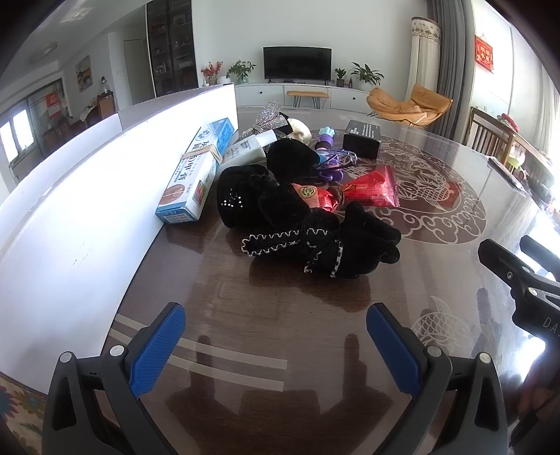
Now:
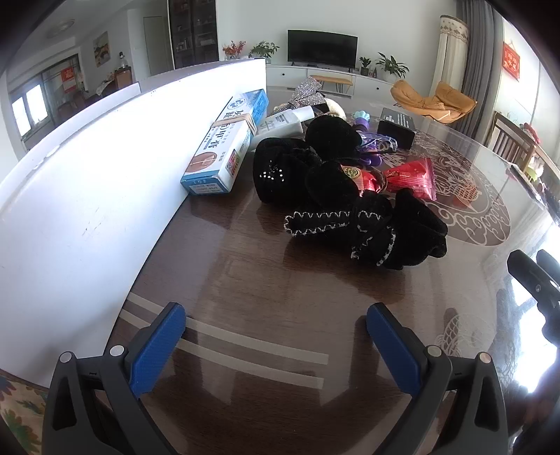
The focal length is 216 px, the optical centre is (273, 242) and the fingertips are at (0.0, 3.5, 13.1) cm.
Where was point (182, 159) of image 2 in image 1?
[155, 192]
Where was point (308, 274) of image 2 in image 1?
[266, 289]
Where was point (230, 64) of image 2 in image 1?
[200, 93]
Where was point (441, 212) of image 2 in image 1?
[406, 217]
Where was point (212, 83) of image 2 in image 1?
[182, 115]
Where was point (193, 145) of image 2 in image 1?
[165, 179]
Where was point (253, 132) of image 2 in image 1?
[219, 161]
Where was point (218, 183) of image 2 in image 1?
[187, 213]
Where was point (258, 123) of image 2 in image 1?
[224, 151]
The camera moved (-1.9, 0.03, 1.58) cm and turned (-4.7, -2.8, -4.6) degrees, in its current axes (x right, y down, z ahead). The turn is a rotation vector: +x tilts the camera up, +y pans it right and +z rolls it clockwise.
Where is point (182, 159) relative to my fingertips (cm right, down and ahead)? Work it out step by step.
In image 1: (155, 192)
Lens distortion: too large to triangulate
Depth by eye ≈ 14.7 cm
Right of the camera ≈ -7.1 cm
Down from the camera ≈ -6.4 cm
From the fingertips = (right, down, depth) - fingertips = (-7.1, -6.4, 14.7) - (0.0, 3.5, 13.1) = (-7.1, -9.9, 1.6) cm
Between the fingers? no
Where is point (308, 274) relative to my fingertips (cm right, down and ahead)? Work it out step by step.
In image 1: (266, 289)
Lens distortion: small
With the camera's turn undone = (266, 289) rotated by (4.7, 2.8, 4.6) degrees = (274, 270)
Shift in x = 274 - 308 = -34 px
Pixels from centre = 274 - 273 = 1 px
Depth = (focal length × move right - pixels from centre × move ahead) / shift = (216 × (-1.9) - 1 × 1.58) / (-34) = (-410.4 - 1.58) / (-34) = -411.98 / (-34) = 12.1 cm
Right of the camera = (x - centre x) × depth / focal length = (308 - 273) × 12.1 / 216 = 2.0 cm
Down from the camera = (y - centre y) × depth / focal length = (274 - 242) × 12.1 / 216 = 1.8 cm
From the fingertips = (right, down, depth) - fingertips = (2.0, 1.8, 12.1) - (0.0, 3.5, 13.1) = (2.0, -1.7, -1.0) cm
Between the fingers? no
